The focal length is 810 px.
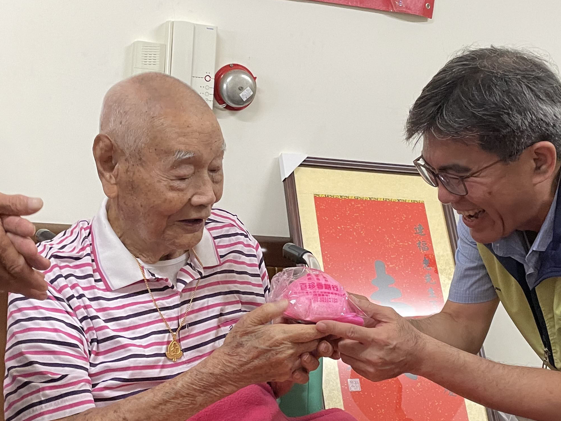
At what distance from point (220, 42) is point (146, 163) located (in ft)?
4.32

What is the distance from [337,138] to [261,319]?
163 cm

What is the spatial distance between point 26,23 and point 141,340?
55.0 inches

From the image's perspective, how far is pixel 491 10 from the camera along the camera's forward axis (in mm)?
3136

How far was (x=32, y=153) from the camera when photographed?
259 centimetres

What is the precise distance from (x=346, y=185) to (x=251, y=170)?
0.34 m

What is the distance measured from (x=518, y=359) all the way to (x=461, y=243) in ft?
5.08

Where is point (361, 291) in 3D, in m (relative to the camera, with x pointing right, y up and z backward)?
(0.27, -0.27, -2.72)

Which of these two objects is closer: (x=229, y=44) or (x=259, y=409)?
(x=259, y=409)

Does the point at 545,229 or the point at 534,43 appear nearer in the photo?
the point at 545,229

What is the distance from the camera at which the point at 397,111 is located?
3.04 meters

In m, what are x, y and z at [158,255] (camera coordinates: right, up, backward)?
(-0.24, -0.09, -1.63)

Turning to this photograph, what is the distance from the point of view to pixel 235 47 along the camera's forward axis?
2.80 meters

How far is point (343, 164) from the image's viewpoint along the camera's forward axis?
9.50ft

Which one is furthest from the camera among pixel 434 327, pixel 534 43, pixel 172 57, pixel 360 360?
pixel 534 43

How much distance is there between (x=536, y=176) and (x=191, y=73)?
57.8 inches

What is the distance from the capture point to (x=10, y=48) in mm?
2537

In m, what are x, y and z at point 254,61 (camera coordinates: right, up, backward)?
(-0.09, 0.51, -2.83)

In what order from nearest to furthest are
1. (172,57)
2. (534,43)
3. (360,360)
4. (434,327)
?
(360,360) < (434,327) < (172,57) < (534,43)

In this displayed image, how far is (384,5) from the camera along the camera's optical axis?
2.96 metres

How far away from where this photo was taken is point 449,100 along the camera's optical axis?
1.45 metres

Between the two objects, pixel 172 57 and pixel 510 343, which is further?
pixel 510 343

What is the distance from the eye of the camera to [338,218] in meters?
2.79
